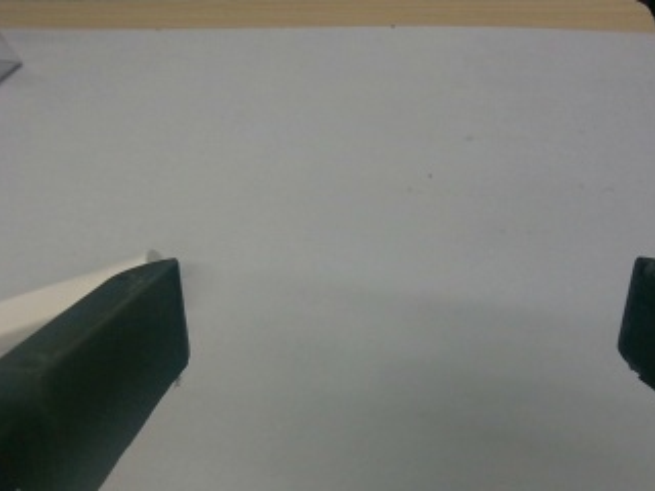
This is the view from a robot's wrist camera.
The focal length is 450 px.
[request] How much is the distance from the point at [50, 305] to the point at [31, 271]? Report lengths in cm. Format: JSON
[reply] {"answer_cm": 5.7}
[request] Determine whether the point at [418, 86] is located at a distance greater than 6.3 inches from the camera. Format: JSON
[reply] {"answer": true}
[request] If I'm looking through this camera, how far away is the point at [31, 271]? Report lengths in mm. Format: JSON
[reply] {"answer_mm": 237}
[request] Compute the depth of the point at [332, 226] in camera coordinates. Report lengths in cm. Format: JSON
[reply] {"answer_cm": 22.3}
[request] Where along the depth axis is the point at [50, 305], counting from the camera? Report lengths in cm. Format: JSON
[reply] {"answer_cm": 19.4}
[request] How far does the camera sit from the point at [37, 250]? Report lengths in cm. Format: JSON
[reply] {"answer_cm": 24.6}
